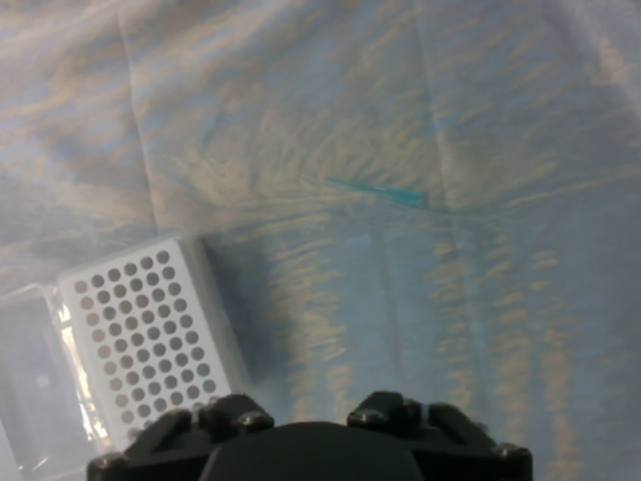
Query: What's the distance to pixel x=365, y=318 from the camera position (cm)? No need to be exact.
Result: 43 cm
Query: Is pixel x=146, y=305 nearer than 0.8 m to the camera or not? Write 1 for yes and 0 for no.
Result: 1
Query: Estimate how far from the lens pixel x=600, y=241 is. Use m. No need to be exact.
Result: 0.43 m
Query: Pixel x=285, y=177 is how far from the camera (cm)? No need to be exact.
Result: 43 cm
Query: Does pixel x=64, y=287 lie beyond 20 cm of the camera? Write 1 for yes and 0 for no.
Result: 1
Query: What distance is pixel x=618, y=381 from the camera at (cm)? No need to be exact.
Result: 43 cm
